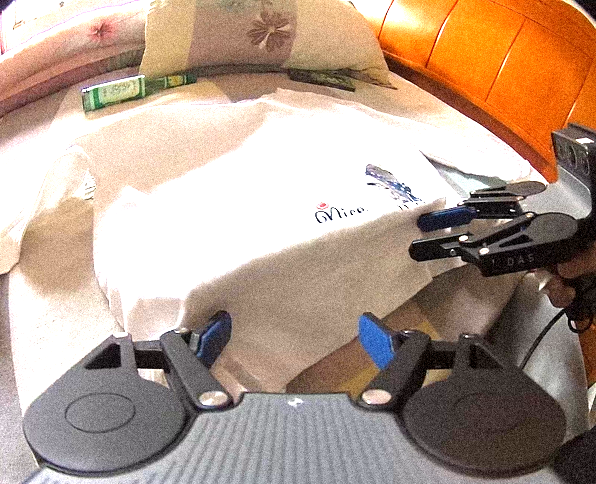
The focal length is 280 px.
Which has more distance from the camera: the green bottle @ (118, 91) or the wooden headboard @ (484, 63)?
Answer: The wooden headboard.
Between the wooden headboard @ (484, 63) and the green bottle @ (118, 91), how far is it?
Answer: 101.7 centimeters.
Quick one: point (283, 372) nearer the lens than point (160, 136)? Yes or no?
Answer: Yes.
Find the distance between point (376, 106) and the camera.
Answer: 54.4 centimeters.
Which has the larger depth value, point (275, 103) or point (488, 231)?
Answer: Point (275, 103).
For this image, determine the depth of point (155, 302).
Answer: 14.3 centimeters.
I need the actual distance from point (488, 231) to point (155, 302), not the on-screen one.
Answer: 23.2 centimeters.
